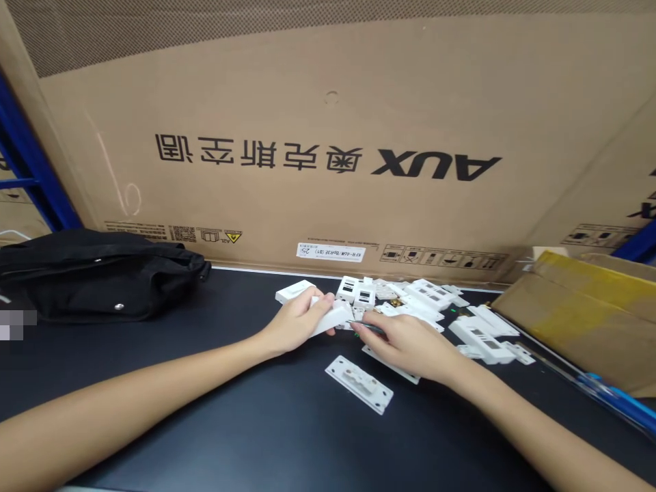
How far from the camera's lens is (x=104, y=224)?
38.6 cm

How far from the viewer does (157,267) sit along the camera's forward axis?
0.294 meters

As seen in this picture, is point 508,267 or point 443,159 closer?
point 443,159

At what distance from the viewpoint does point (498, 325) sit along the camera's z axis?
0.455 m

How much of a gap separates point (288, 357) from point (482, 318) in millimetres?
376

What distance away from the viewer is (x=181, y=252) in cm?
31.3

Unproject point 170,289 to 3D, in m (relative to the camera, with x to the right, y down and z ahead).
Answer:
(-0.243, 0.090, 0.297)

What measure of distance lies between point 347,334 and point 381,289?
0.168 m

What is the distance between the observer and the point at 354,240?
471 millimetres

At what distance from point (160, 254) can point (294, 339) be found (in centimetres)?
26.5

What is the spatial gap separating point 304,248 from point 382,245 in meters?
0.161

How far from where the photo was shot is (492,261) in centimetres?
54.1

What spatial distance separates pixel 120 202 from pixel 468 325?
2.298 feet

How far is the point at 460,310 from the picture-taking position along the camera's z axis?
0.482 meters

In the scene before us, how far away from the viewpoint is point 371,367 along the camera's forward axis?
1.044 ft

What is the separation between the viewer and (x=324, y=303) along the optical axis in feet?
0.959

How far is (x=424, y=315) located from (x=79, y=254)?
587 mm

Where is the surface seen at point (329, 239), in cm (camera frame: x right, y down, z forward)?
(0.1, -1.8, 46.4)

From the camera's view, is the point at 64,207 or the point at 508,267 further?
the point at 508,267

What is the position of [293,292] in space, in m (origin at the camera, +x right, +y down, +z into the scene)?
(-0.063, 0.110, 0.383)
